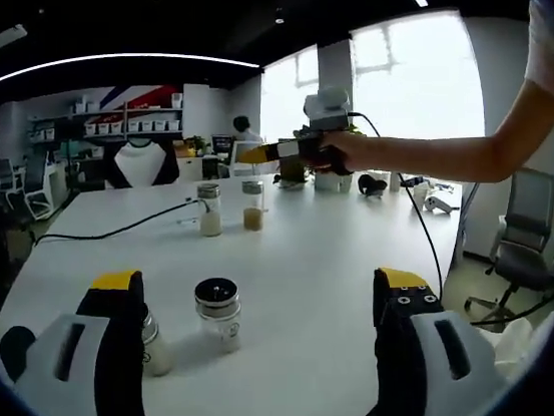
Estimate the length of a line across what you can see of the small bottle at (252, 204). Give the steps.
Physical span ≈ 12.4 cm
Endpoints: (252, 181), (252, 230)
Span in pixels = 230 - 181 = 49 px
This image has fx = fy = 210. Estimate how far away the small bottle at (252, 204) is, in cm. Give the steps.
Distance from the camera = focal length × physical span / span in pixels = 210 × 12.4 / 49 = 53.1 cm
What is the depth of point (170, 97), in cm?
462.9
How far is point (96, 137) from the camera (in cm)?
367.5
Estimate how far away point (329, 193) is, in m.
0.919
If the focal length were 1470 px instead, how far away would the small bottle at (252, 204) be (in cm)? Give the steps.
Distance from the camera = focal length × physical span / span in pixels = 1470 × 12.4 / 49 = 372.0 cm
